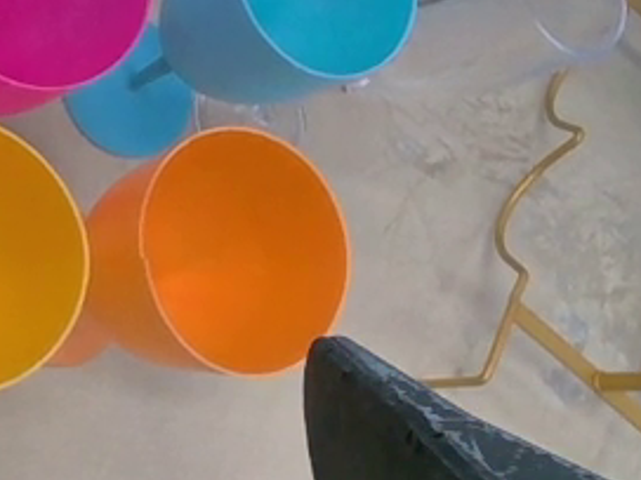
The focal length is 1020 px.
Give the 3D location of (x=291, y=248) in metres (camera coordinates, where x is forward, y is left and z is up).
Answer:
(0.382, 0.013, -0.003)

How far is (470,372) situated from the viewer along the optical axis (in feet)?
2.046

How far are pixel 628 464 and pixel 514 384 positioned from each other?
91 millimetres

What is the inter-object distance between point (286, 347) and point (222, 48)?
112mm

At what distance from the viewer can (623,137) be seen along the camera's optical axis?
732mm

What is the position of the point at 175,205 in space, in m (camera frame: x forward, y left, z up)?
(0.391, 0.057, 0.013)

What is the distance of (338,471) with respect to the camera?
13.5cm

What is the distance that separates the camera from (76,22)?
35.6 cm

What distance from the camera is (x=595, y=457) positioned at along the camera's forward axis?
0.674 meters

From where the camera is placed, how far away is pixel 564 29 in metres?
0.393

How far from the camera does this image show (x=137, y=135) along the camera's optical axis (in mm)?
506

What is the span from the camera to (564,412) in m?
0.664

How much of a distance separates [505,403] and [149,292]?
0.359 metres

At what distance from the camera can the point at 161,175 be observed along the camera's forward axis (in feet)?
1.157

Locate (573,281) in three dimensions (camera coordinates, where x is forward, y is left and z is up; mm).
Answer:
(686, -151, -25)
